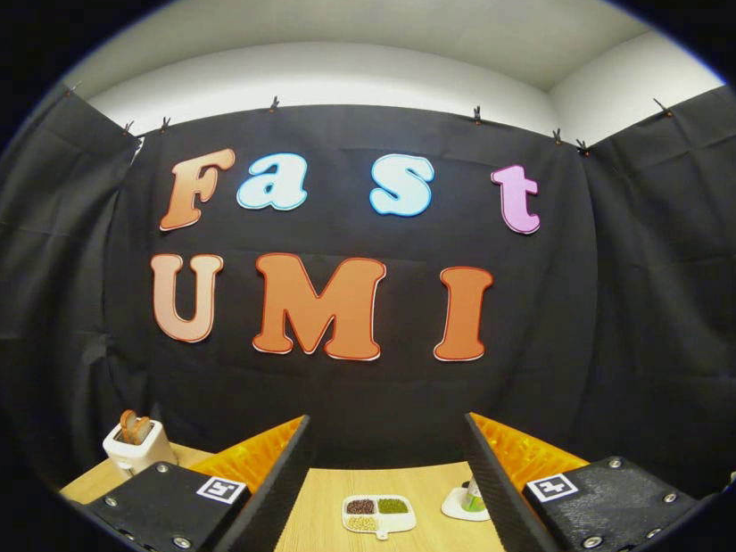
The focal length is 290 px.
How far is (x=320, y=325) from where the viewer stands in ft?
2.580

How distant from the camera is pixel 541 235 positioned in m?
0.850

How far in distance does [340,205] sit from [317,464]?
916 millimetres

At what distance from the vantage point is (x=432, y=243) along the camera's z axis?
829 mm

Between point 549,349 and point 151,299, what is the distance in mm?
1347

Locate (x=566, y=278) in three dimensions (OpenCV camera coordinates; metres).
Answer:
(0.668, -0.003, 0.829)

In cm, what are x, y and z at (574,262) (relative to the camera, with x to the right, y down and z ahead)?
(71.5, -7.0, 84.0)

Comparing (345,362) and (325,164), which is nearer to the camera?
(345,362)

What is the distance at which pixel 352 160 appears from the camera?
33.92 inches

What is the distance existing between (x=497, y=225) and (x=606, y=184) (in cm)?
58.3

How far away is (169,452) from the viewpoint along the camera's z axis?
487 millimetres

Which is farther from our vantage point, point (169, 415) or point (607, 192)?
point (607, 192)

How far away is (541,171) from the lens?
2.922 feet

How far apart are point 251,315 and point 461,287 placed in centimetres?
61.4

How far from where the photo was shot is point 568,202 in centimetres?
87.7

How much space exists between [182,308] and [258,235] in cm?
36.3

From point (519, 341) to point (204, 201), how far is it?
1139 mm

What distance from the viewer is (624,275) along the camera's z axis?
74.6cm

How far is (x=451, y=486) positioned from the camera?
52.7 cm

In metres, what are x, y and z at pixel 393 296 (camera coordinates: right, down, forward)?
(0.071, 0.065, 0.804)
